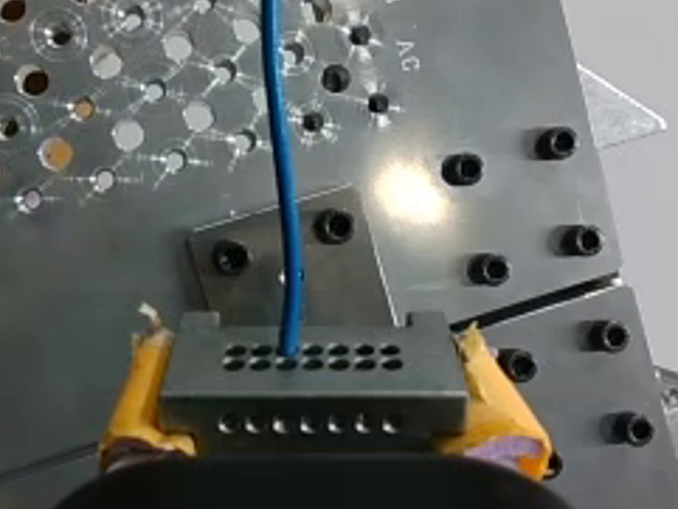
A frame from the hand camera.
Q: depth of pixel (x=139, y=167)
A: Its depth is about 0.229 m.
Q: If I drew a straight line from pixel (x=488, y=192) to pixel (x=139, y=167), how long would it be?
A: About 0.101 m, straight-line.
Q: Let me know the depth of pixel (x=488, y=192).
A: It's roughly 0.252 m from the lens.
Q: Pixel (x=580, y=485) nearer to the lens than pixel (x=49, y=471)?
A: nope
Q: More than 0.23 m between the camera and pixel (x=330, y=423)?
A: nope
